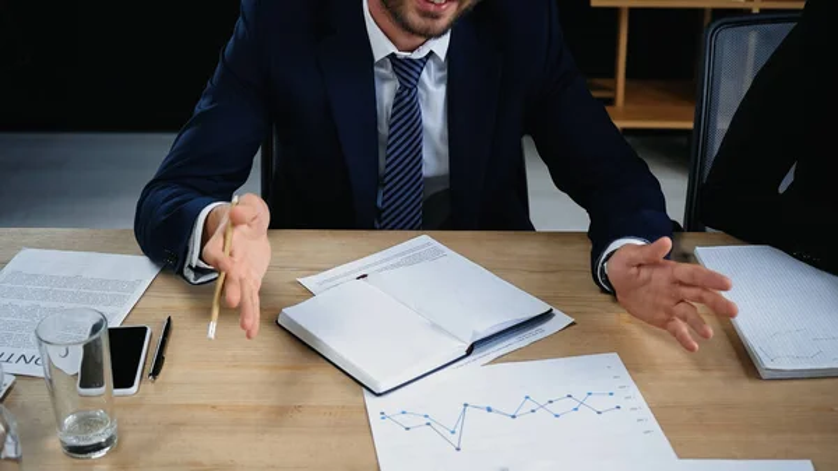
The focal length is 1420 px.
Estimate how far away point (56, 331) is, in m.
1.267
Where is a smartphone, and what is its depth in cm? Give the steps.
Location: (119, 361)
Edge pixels: (80, 393), (150, 329)
Span in pixels = √((150 − 80)² + (393 − 329)²) = 95 px
Actual span ≈ 9.3 cm
Distance = focal length × actual span ÷ span in pixels = 1420 × 9.3 ÷ 95 = 139.0 cm
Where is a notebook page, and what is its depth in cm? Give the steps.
Location: (460, 296)
Edge pixels: (369, 276), (549, 310)
Span in pixels = √((549 − 369)² + (310 − 276)²) = 183 px
Actual span ≈ 19.5 cm
Distance = focal length × actual span ÷ span in pixels = 1420 × 19.5 ÷ 183 = 151.3 cm
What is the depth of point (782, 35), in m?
1.822
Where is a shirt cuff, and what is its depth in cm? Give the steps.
Location: (194, 252)
Edge pixels: (196, 284), (208, 204)
Span in pixels = √((208 − 196)² + (284 − 204)²) = 81 px
Actual span ≈ 8.9 cm
Distance = focal length × actual span ÷ span in pixels = 1420 × 8.9 ÷ 81 = 156.0 cm
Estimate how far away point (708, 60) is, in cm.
180.5
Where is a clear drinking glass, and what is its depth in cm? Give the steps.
Location: (80, 380)
Edge pixels: (69, 309), (91, 457)
Span in pixels = √((91 − 69)² + (457 − 309)²) = 150 px
Actual span ≈ 13.5 cm
Distance = focal length × actual span ÷ span in pixels = 1420 × 13.5 ÷ 150 = 127.8 cm
